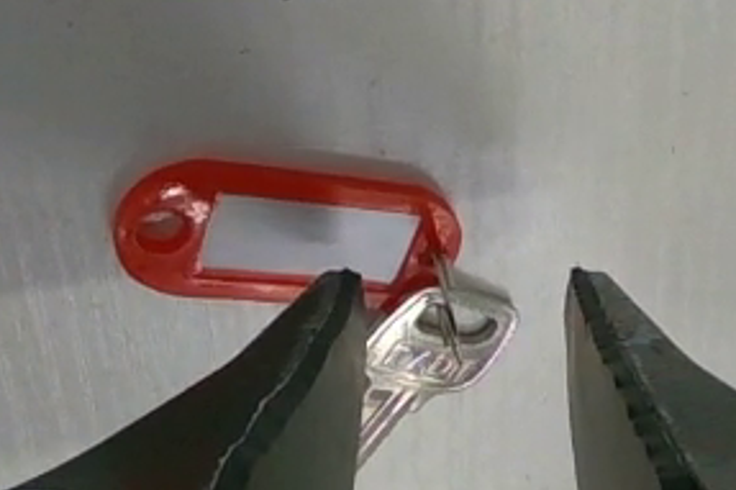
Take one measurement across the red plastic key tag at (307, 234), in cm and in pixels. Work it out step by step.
True span ~ 4.7 cm
Opposite edges: (111, 222), (459, 244)
Span in pixels = sqrt((459 - 111)**2 + (244 - 222)**2) = 349 px
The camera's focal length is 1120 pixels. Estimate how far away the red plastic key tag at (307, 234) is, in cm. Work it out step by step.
Distance from the camera = focal length * true span / span in pixels = 1120 * 4.7 / 349 = 15.1 cm
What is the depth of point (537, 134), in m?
0.155
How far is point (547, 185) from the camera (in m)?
0.161
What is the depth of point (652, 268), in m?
0.177
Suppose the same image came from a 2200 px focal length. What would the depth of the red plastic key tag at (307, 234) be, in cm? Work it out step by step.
Distance from the camera = focal length * true span / span in pixels = 2200 * 4.7 / 349 = 29.6 cm
